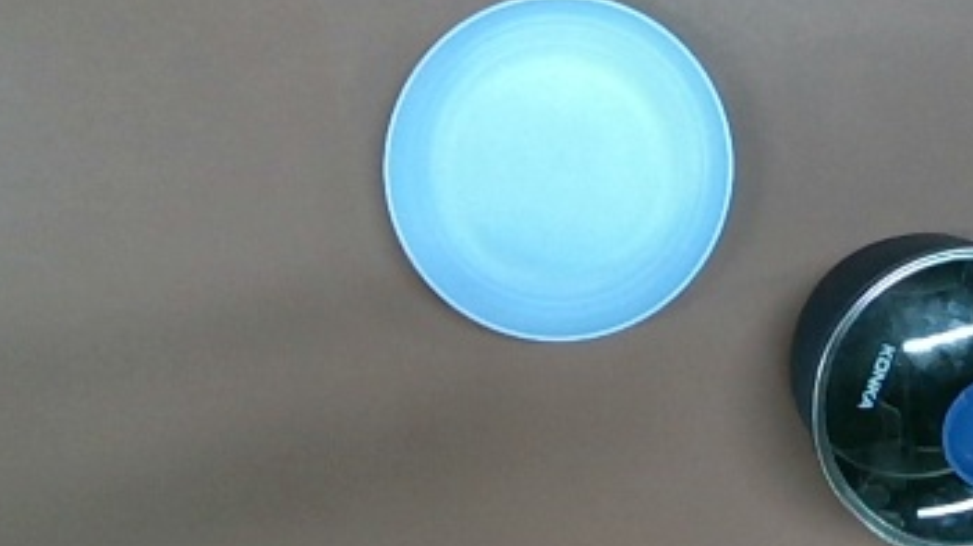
Does the width of the light blue plate seen at x=555, y=170 exceed 0.3 m? True or false? -> False.
Could you estimate how far the light blue plate seen at x=555, y=170 is from the camera, in metres? Roughly is fine. Digits only. -> 0.64
